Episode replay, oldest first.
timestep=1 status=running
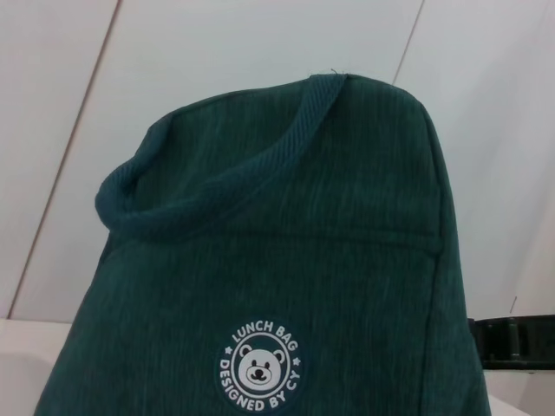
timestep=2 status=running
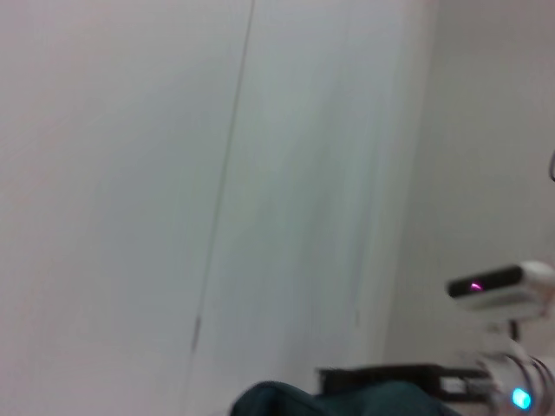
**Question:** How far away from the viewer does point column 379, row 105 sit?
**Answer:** roughly 1239 mm

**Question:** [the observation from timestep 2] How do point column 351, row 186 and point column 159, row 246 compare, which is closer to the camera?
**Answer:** point column 159, row 246

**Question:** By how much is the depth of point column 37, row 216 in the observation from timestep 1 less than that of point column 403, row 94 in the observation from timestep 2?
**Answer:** 987 mm

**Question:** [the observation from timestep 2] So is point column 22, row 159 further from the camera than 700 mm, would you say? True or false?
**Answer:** false

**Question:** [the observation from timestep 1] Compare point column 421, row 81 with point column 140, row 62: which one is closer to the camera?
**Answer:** point column 140, row 62

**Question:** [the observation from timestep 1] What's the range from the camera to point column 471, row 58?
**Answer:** roughly 778 mm

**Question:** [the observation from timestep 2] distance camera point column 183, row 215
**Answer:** roughly 628 mm

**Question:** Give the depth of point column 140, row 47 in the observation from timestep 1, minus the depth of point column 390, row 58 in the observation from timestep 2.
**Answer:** -844 mm

